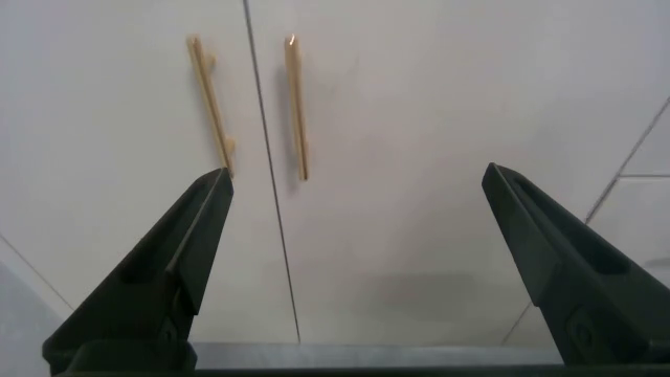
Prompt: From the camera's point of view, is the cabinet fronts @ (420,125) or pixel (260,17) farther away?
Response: cabinet fronts @ (420,125)

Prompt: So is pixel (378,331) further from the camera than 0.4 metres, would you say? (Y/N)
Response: Y

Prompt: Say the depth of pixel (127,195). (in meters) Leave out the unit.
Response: 0.420

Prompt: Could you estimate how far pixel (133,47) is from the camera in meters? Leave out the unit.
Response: 0.293

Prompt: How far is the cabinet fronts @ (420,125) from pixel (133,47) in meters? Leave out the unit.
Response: 0.269

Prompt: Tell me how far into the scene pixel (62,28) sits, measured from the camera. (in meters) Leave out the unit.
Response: 0.283

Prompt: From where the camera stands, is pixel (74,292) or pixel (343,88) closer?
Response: pixel (343,88)

